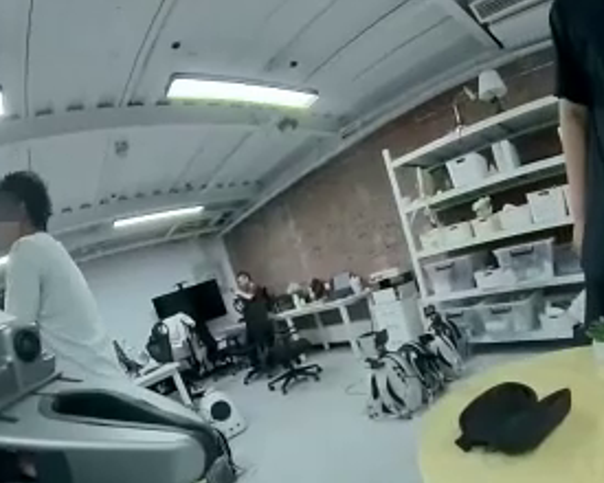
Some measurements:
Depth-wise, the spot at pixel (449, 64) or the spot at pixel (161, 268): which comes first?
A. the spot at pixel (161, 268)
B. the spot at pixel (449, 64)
B. the spot at pixel (449, 64)
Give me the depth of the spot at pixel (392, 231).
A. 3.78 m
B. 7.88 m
A. 3.78 m
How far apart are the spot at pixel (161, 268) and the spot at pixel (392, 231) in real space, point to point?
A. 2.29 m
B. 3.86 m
B. 3.86 m
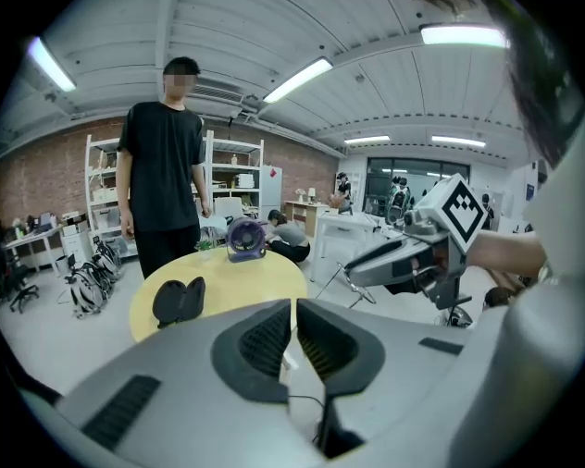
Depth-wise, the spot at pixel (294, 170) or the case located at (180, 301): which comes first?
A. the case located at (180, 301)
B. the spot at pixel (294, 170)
A. the case located at (180, 301)
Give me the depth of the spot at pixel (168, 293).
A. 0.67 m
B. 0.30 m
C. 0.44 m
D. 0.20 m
B. 0.30 m
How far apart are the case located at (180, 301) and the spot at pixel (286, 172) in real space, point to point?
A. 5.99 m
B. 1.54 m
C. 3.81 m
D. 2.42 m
C. 3.81 m
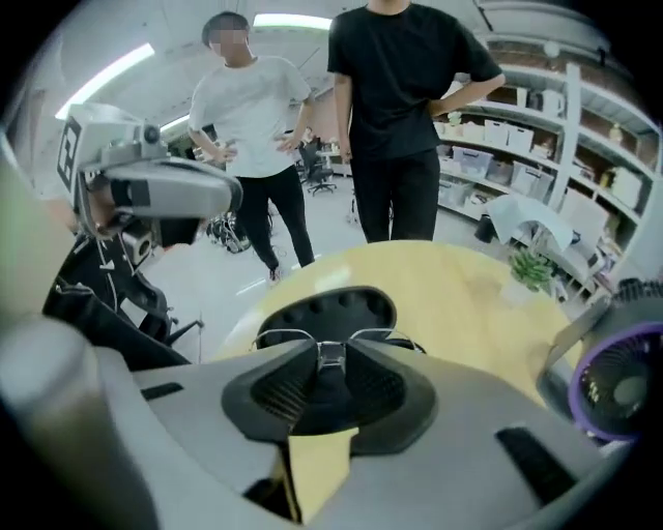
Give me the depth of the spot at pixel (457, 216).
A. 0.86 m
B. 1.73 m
B. 1.73 m
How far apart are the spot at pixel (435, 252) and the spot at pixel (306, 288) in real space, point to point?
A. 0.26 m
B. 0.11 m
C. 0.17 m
A. 0.26 m
